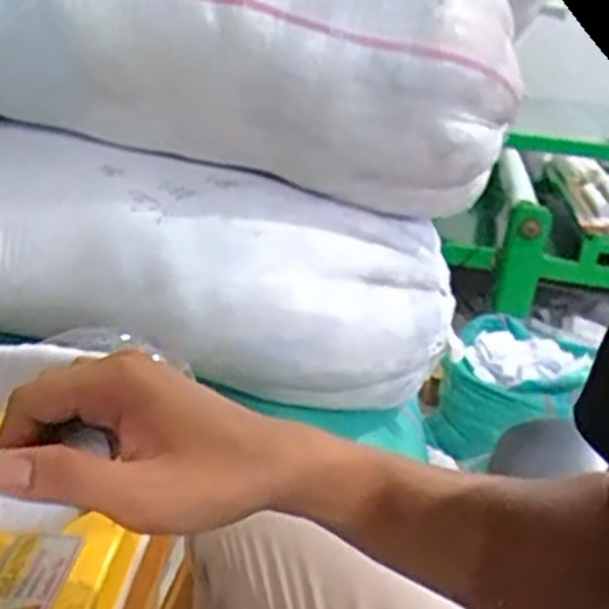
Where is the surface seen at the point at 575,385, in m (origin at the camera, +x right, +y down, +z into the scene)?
(0.766, 0.231, 2.418)

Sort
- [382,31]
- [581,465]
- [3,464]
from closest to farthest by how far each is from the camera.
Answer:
[3,464]
[382,31]
[581,465]

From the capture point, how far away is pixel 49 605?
0.406 meters

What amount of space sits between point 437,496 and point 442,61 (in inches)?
32.85

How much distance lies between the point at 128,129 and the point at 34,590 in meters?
0.855

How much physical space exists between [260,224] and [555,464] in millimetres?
834

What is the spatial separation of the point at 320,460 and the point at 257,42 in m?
0.883

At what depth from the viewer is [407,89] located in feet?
3.797

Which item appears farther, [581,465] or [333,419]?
[581,465]

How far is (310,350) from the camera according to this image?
1.224 metres

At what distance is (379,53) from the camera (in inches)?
44.89

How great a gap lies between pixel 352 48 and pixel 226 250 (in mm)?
327

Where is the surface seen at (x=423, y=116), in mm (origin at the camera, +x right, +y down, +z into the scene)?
(163, -260, 1170)

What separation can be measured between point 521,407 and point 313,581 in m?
1.909

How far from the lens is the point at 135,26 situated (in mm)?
1102

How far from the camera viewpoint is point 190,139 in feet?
4.033

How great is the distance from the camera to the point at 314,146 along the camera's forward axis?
3.828ft

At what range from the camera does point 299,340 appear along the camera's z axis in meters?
1.220

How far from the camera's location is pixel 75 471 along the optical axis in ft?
1.069

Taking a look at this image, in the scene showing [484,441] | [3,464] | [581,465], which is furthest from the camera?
[484,441]

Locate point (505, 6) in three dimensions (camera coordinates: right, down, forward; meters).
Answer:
(0.284, -0.425, 1.222)

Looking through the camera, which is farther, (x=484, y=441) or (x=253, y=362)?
(x=484, y=441)

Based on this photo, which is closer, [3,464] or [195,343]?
[3,464]
